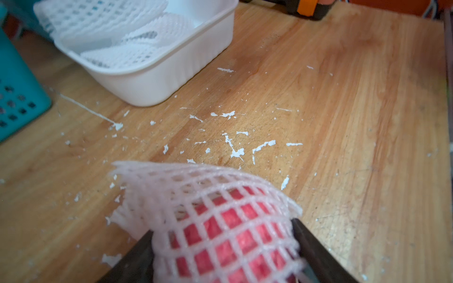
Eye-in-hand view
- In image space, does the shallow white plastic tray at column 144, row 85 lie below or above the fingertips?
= Above.
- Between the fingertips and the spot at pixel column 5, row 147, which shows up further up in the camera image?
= The spot at pixel column 5, row 147.
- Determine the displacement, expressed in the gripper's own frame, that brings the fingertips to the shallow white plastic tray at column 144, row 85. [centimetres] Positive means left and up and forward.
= (+9.9, +5.5, +12.8)
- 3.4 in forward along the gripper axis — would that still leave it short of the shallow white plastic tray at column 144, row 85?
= Yes.
